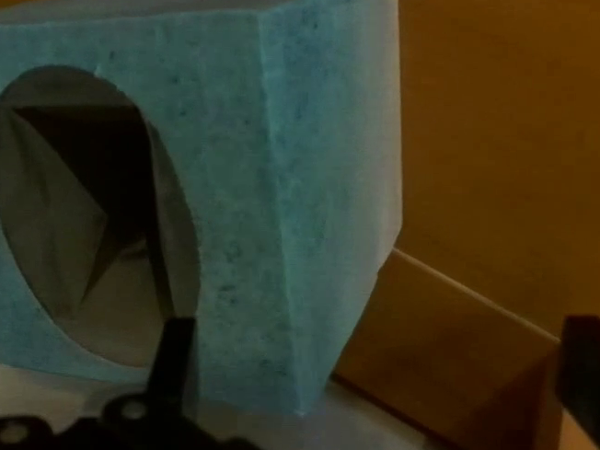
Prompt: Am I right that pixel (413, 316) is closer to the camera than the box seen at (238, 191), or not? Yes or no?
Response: No.

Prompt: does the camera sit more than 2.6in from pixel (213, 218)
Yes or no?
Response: Yes.

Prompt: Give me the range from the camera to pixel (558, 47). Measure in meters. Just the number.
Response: 0.245

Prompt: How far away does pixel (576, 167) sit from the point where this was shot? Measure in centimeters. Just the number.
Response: 26.0

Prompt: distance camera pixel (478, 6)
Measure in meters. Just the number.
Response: 0.248

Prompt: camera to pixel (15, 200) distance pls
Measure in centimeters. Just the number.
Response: 18.9

